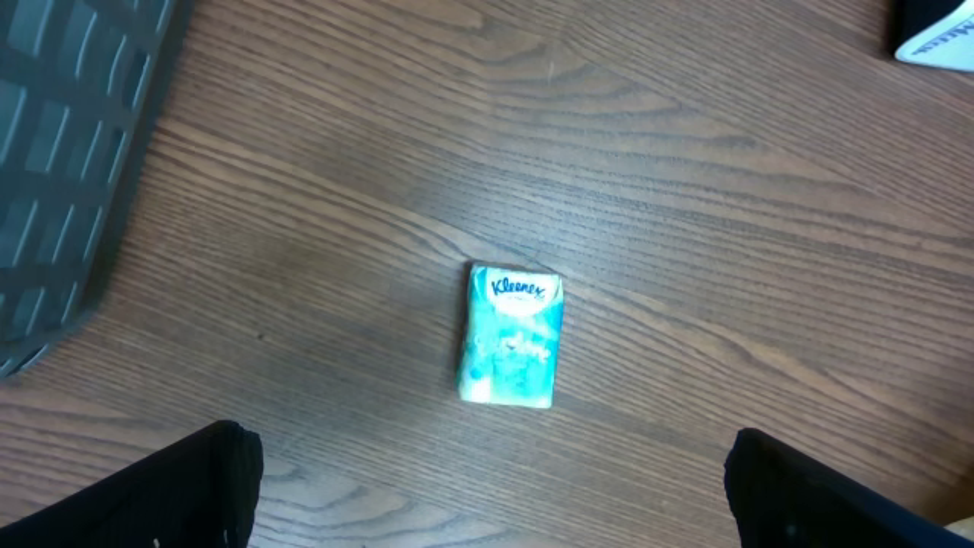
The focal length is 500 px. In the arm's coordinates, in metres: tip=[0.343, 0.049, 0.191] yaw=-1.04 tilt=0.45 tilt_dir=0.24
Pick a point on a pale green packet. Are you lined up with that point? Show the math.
Pale green packet: at (509, 364)
Going straight down, the gripper lands at: (439, 323)
Error right in the image ≈ 0.036 m
Error up in the image ≈ -0.019 m
Image right, in the arm's axes = (cos(yaw), sin(yaw)) = (cos(-1.04), sin(-1.04)) = (0.506, -0.862)
Image up, in the arm's axes = (-sin(yaw), cos(yaw)) = (0.862, 0.506)
Move = error right × image right + error up × image up = 0.036 × (0.506, -0.862) + (-0.019) × (0.862, 0.506) = (0.002, -0.041) m
Target = tip + move = (0.343, 0.049) + (0.002, -0.041) = (0.345, 0.008) m
Length of the move = √(0.002² + (-0.041)²) = 0.041 m
Lined up (within 0.02 m)? 0.041 ≥ 0.02, so no
